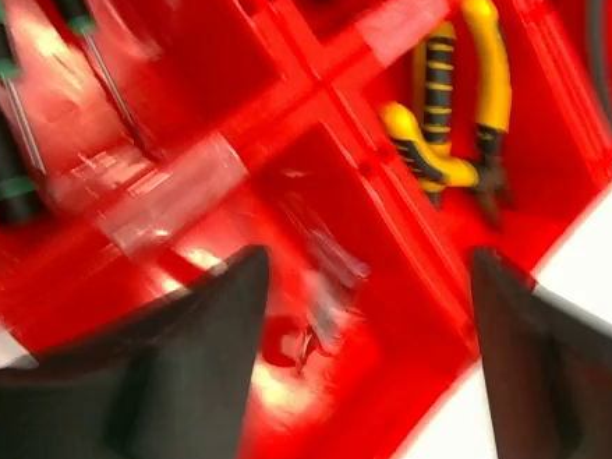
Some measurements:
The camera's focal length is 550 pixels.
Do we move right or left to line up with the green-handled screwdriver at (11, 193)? left
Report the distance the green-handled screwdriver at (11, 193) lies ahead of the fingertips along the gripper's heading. 0.037 m
